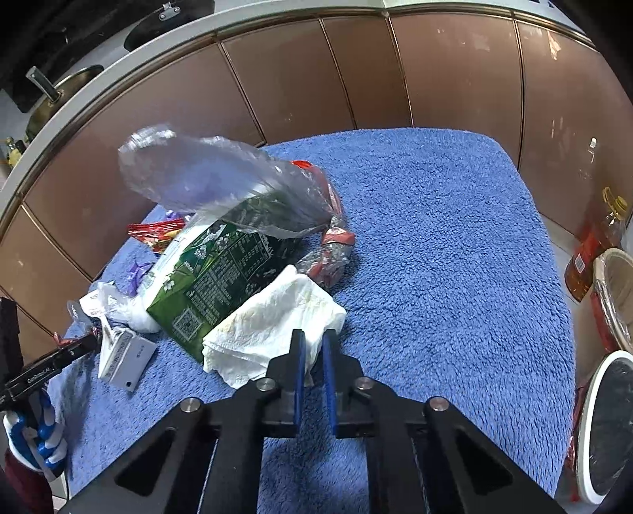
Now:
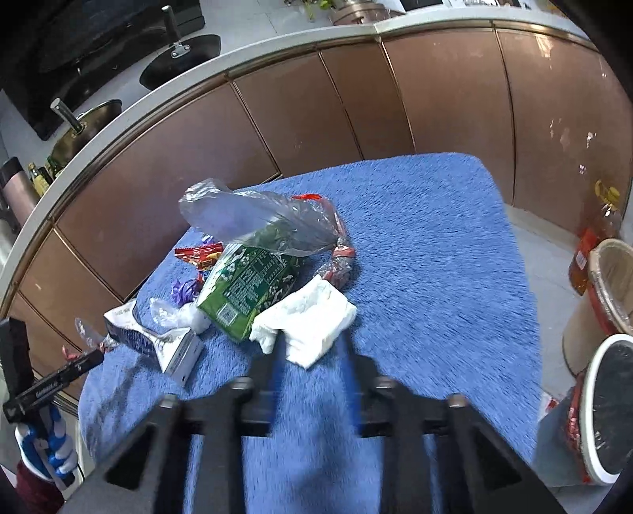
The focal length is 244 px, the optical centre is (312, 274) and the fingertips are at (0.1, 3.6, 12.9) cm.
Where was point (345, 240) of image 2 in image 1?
[341, 221]
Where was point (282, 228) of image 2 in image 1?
[259, 197]
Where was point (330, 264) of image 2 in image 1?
[320, 252]
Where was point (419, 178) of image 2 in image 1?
[431, 153]
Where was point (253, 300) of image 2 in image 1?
[224, 303]
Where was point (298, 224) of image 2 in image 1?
[281, 192]
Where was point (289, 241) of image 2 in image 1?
[266, 215]
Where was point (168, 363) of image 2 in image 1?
[104, 367]
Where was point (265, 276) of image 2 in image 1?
[244, 268]
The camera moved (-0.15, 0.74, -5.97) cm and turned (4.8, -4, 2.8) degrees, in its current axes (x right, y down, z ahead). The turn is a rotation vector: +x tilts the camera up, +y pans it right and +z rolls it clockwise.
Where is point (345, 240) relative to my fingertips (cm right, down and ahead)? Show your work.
Match in image 1: (341, 221)
Lens distortion: small
Without the rotation = (341, 221) rotated by (-4.8, 4, -2.8) degrees = (356, 240)
Parallax in x = 356 − 345 = 11 px
Pixels from centre = 356 − 312 = 44 px
Depth = (focal length × move right − pixels from centre × move ahead) ÷ parallax = (244 × (-0.15) − 44 × (-5.97)) ÷ 11 = (-36.6 − (-262.68)) ÷ 11 = 226.08 ÷ 11 = 20.6 cm
Right of the camera = (x − centre x) × depth ÷ focal length = (345 − 312) × 20.6 ÷ 244 = 2.8 cm
Down from the camera = (y − centre y) × depth ÷ focal length = (240 − 274) × 20.6 ÷ 244 = -2.9 cm
Offset = (right, down, depth) − fingertips = (2.8, -2.9, 20.6) − (0.1, 3.6, 12.9) = (2.7, -6.5, 7.7) cm
Between the fingers? no
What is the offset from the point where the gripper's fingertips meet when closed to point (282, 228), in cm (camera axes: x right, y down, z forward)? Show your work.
Match in image 1: (259, 197)
Lens distortion: too large to triangulate
Estimated depth ≈ 18.2 cm
Right of the camera = (x − centre x) × depth ÷ focal length = (282 − 312) × 18.2 ÷ 244 = -2.2 cm
Down from the camera = (y − centre y) × depth ÷ focal length = (228 − 274) × 18.2 ÷ 244 = -3.4 cm
Offset = (right, down, depth) − fingertips = (-2.2, -3.4, 18.2) − (0.1, 3.6, 12.9) = (-2.3, -7.0, 5.3) cm
Between the fingers? no
